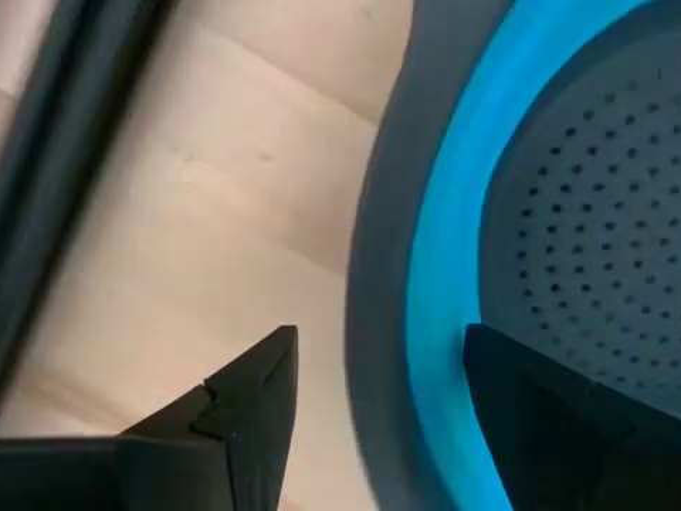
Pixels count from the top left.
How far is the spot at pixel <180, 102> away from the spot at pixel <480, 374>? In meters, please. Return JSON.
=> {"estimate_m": 0.115}
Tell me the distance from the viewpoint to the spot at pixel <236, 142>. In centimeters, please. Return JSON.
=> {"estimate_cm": 14.3}
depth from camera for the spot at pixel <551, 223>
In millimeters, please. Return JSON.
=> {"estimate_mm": 134}
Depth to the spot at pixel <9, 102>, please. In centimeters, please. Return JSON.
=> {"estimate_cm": 14.1}
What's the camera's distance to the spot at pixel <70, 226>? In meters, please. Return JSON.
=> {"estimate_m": 0.150}
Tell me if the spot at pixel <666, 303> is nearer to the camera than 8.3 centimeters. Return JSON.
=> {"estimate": false}
